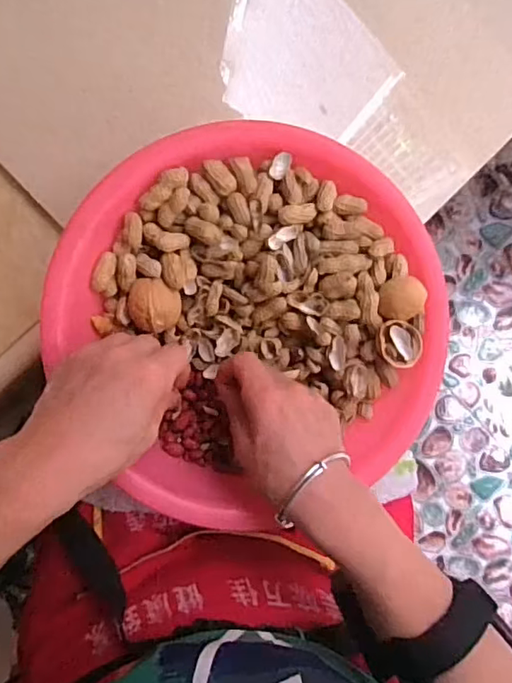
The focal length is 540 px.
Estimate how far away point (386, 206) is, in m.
0.359
